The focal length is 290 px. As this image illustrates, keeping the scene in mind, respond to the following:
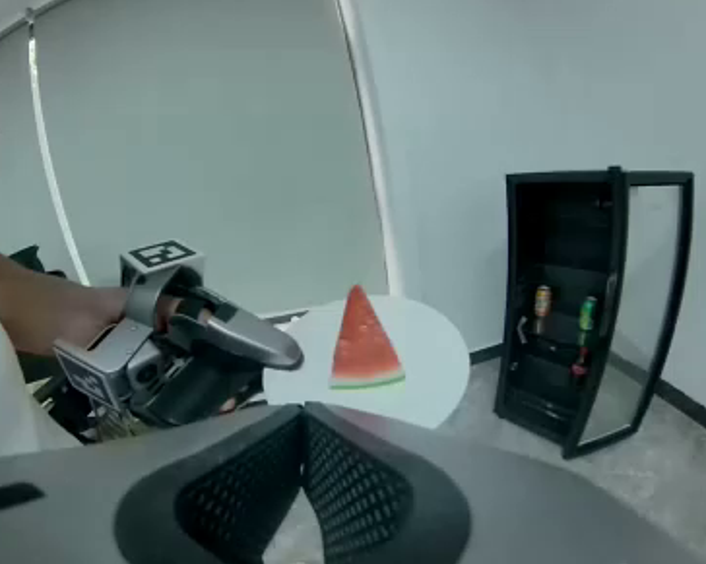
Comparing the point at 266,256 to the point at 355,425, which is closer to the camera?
the point at 355,425

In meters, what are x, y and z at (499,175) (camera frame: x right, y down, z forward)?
(0.741, -0.520, 1.358)

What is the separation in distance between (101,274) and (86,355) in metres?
1.701

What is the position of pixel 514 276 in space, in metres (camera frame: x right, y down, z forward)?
(0.608, -0.017, 1.050)

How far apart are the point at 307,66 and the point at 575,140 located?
1.437 meters

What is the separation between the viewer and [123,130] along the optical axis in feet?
3.594

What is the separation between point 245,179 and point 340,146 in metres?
0.487

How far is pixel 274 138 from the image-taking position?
4.120 ft

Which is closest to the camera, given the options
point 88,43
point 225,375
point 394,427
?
point 394,427

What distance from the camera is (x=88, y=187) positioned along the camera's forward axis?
3.751 ft

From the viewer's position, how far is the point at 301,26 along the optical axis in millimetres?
1106

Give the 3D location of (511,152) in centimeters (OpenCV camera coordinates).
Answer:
(80.9, -63.8, 133.2)

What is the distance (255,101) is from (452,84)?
938 mm

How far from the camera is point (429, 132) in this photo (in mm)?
1240

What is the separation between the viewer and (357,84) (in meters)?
1.231

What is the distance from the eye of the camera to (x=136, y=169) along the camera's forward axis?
1174mm

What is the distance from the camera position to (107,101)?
1.025 meters

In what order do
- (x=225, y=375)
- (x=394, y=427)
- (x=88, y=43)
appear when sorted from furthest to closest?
1. (x=88, y=43)
2. (x=225, y=375)
3. (x=394, y=427)

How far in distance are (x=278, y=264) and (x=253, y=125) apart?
70.1cm

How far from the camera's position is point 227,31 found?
1.047 m

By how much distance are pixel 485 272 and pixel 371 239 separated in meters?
0.629

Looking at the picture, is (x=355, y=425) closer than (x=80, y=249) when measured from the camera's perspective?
Yes

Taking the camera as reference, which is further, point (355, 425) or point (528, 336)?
point (528, 336)
